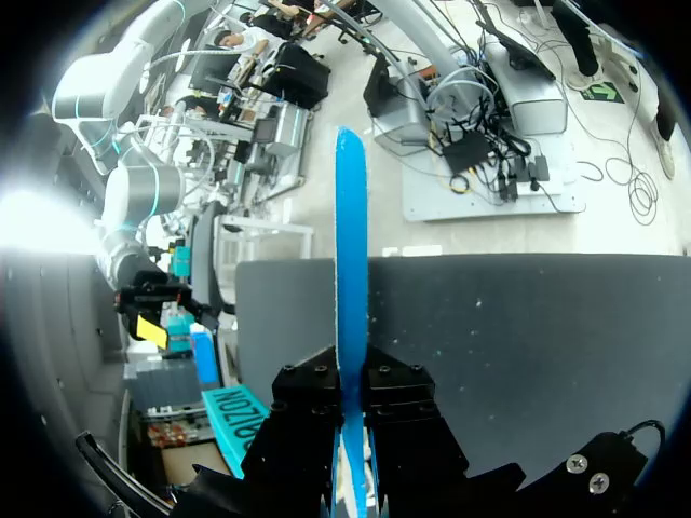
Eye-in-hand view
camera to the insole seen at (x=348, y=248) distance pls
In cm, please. I'd say 7.7 centimeters.
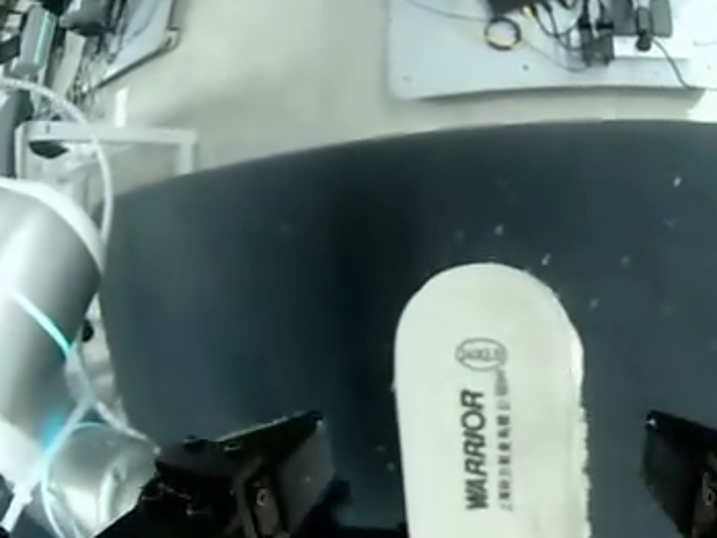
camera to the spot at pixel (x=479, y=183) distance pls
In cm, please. I'd say 28.1 centimeters.
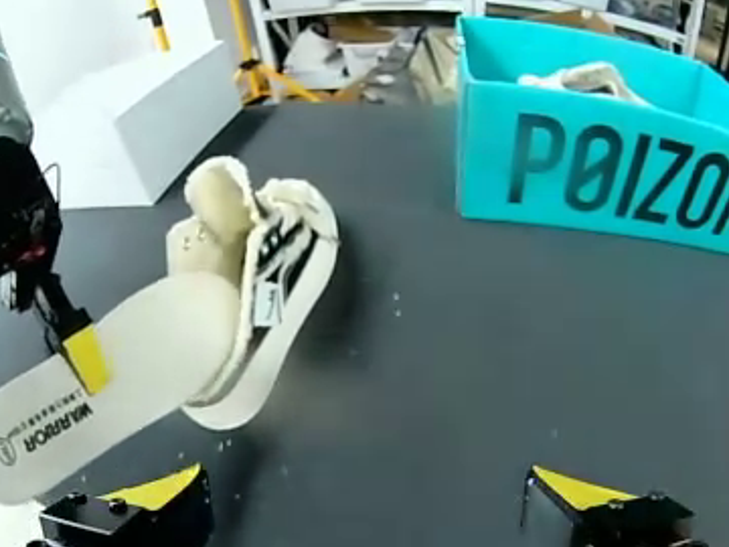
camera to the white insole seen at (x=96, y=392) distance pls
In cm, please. I'd say 21.8 centimeters.
